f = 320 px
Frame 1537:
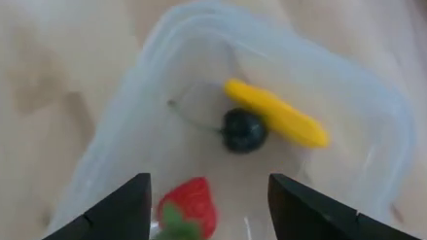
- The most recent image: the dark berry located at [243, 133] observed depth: 6.5in.
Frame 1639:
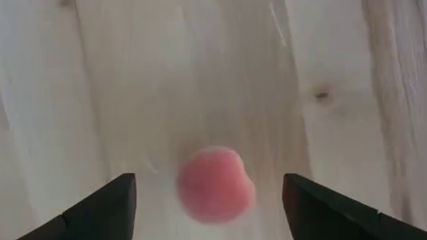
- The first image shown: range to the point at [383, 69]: 7.7in.
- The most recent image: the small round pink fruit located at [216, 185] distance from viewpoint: 5.2in.
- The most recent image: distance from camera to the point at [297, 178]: 4.1in.
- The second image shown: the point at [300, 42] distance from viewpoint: 5.5in.
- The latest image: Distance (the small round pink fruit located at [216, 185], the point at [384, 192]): 3.0in.
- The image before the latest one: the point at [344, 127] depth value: 7.5in.
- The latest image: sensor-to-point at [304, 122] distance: 5.6in.
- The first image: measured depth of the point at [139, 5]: 7.5in.
